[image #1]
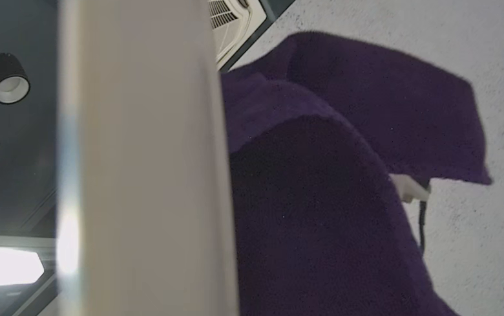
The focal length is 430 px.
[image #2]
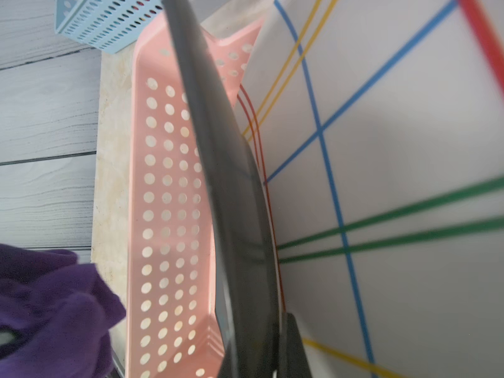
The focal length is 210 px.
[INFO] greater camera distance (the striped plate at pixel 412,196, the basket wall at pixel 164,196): basket wall
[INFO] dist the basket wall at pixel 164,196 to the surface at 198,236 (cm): 5.1
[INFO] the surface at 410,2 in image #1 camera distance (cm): 67.8
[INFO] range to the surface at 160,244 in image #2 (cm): 18.5
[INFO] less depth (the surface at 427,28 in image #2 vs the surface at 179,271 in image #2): surface at 427,28 in image #2
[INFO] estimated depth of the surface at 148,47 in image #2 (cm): 15.5
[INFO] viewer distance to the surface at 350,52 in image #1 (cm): 19.6
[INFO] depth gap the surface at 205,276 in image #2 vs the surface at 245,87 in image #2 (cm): 7.4
